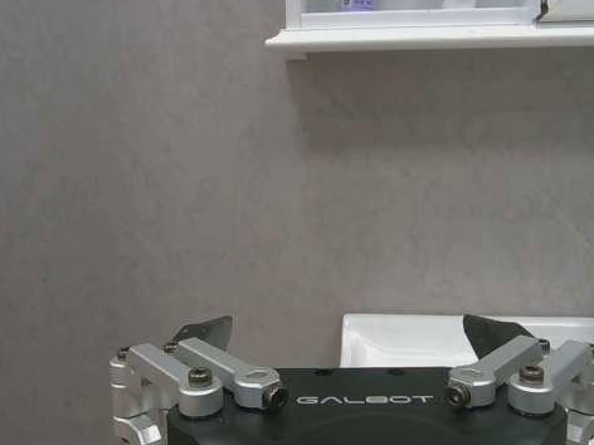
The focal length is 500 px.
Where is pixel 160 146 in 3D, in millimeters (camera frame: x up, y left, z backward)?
(110, 196, -724)

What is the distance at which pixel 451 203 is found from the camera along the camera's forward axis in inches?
26.84

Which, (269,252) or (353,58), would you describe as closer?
(353,58)

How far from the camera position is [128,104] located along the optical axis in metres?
0.72

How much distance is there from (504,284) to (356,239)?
221 millimetres

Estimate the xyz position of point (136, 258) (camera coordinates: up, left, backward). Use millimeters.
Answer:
(-55, 244, -772)

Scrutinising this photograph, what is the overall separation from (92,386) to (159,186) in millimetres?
366

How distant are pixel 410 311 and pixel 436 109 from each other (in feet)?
0.96

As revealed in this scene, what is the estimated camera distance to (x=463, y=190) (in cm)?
67.5

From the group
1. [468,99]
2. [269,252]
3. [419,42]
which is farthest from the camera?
[269,252]

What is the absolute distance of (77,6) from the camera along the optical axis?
2.276 ft

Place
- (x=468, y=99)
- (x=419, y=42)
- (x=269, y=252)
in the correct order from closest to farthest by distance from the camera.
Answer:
(x=419, y=42), (x=468, y=99), (x=269, y=252)

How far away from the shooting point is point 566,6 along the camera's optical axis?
502 mm

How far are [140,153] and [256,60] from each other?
21.7cm

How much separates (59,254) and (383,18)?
59.5 centimetres

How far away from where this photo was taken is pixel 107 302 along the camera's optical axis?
798mm

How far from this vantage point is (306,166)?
700 millimetres

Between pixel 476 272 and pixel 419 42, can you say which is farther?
pixel 476 272

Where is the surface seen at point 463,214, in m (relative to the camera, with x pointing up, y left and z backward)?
(0.012, -0.234, -0.683)

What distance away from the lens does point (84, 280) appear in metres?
0.80

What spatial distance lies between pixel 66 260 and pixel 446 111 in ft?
2.01

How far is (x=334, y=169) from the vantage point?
69.4 centimetres
